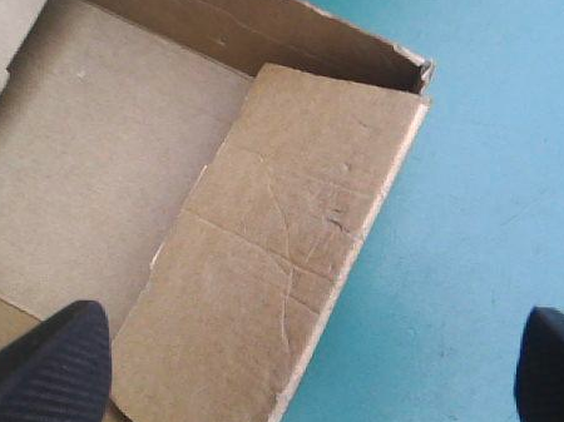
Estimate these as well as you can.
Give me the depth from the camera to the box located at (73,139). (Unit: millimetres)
Approximately 370 millimeters
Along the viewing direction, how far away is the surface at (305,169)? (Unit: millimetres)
Approximately 273 millimeters
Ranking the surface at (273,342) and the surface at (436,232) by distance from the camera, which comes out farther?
The surface at (436,232)
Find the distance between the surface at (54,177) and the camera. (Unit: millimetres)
Approximately 369 millimeters
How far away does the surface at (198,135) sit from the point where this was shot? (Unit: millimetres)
Approximately 363 millimeters
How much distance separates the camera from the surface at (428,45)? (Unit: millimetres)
Approximately 355 millimeters
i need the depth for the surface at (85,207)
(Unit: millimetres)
Approximately 365 millimeters
